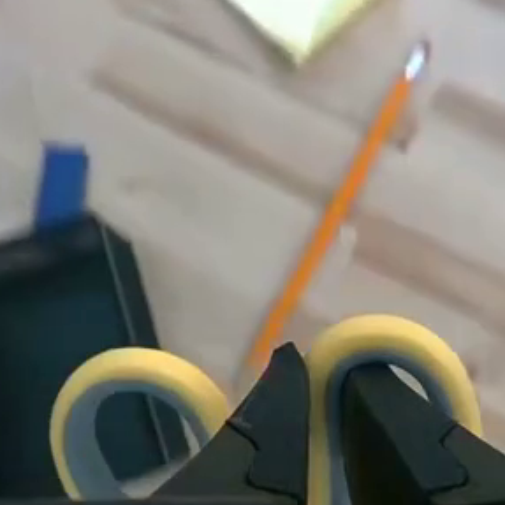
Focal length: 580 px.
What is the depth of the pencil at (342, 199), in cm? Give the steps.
True size ~ 17.6 cm
Edge pixels: (252, 366), (426, 46)
Size in the image = sqrt((426 - 252)**2 + (366 - 46)**2) = 364 px
Depth = focal length * true size / size in the image = 580 * 17.6 / 364 = 28.0 cm
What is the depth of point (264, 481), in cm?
6.2
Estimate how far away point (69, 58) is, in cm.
28.6
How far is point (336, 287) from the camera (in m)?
0.264
